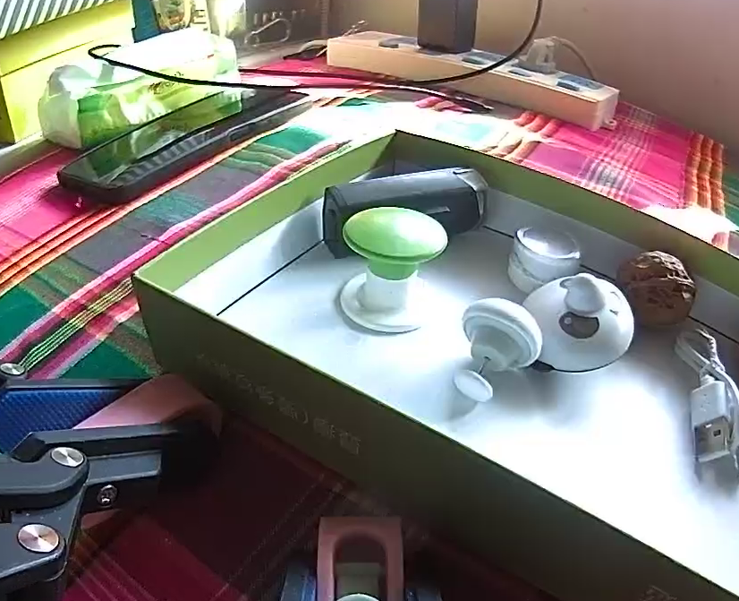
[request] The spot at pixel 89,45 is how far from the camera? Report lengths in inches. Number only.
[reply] 15.8
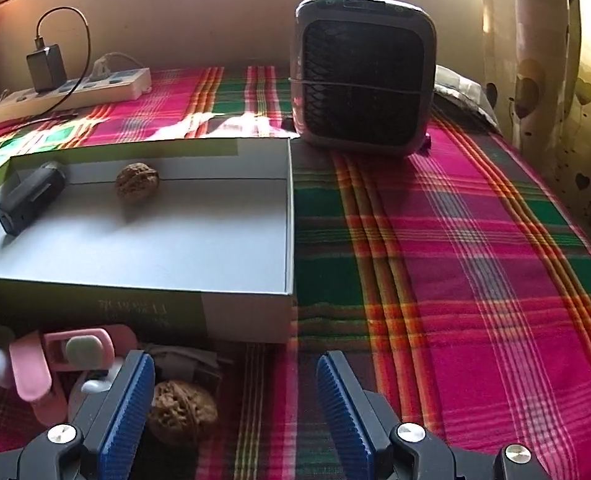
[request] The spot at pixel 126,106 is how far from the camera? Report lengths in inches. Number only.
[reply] 16.4
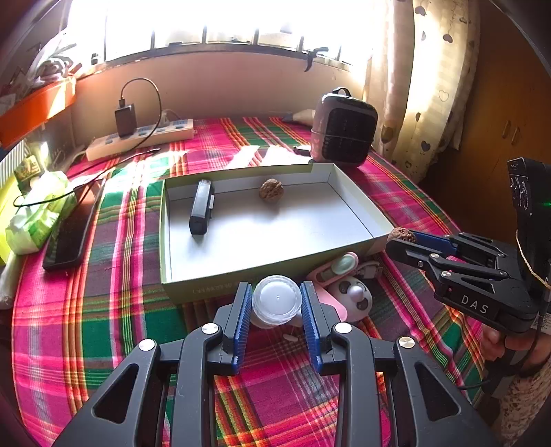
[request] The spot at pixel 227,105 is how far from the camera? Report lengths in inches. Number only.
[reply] 19.6
